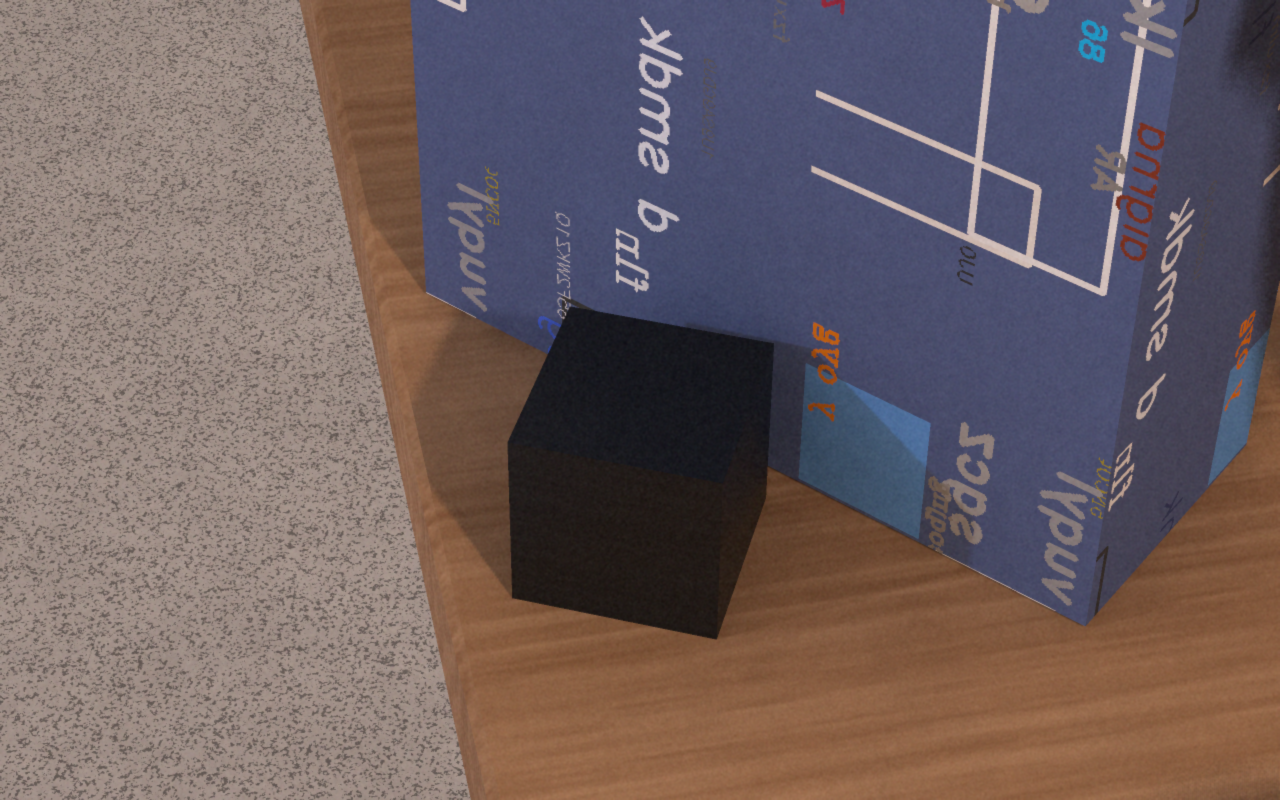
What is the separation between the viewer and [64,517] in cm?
182.5

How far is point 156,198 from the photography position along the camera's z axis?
6.826ft

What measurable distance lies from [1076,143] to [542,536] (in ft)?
0.401

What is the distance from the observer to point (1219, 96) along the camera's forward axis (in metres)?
0.454

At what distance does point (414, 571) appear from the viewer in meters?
1.791

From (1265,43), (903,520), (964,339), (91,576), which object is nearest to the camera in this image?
(1265,43)

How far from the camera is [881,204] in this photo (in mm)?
488

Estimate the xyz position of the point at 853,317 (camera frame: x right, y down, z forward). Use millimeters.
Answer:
(39, -15, 508)

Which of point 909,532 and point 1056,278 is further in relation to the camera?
point 909,532

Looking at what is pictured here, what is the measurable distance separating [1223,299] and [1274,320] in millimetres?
85

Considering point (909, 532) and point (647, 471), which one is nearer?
point (647, 471)

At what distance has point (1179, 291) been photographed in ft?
1.570

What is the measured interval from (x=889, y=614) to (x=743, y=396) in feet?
0.165

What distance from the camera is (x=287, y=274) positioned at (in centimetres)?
201.5

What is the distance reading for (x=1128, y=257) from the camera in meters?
0.459

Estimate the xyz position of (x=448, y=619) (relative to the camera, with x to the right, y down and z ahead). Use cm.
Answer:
(-3.5, 4.0, 51.8)

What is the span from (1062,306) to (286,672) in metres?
1.296
